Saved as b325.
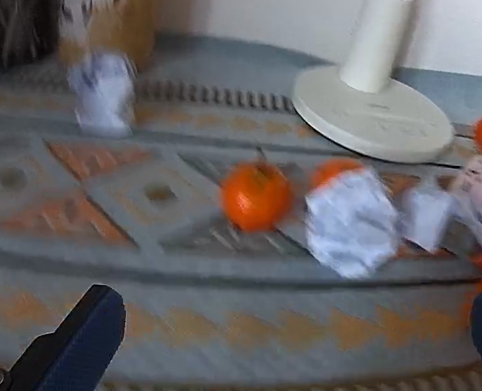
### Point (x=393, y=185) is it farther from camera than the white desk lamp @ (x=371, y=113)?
no

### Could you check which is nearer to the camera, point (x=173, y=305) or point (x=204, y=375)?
point (x=204, y=375)

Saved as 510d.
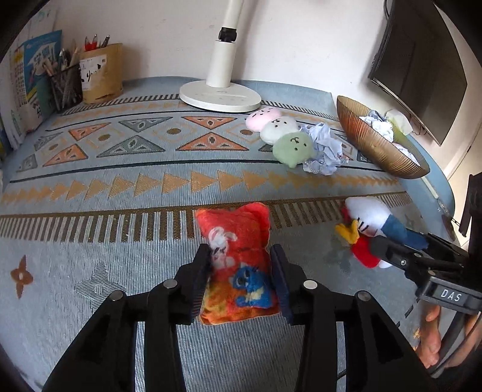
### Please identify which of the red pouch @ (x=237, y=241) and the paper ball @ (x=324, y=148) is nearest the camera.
red pouch

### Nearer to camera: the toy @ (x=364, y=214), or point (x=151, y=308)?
point (x=151, y=308)

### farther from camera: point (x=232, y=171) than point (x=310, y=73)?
no

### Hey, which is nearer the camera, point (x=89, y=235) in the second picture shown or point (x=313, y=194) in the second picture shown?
point (x=89, y=235) in the second picture shown

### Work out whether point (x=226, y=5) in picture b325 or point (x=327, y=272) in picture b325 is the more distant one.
point (x=226, y=5) in picture b325

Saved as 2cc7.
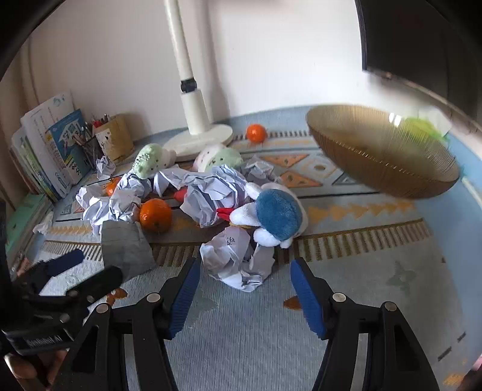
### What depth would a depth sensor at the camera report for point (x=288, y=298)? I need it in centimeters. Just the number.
14.0

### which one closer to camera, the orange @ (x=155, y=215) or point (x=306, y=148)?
orange @ (x=155, y=215)

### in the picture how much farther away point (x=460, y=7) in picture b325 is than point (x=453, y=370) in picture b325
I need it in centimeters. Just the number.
22.4

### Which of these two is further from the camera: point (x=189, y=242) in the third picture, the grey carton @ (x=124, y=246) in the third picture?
point (x=189, y=242) in the third picture

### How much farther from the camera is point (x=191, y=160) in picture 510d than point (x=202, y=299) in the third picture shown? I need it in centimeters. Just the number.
4.1

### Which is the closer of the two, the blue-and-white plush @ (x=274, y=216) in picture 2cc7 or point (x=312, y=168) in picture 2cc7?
blue-and-white plush @ (x=274, y=216) in picture 2cc7

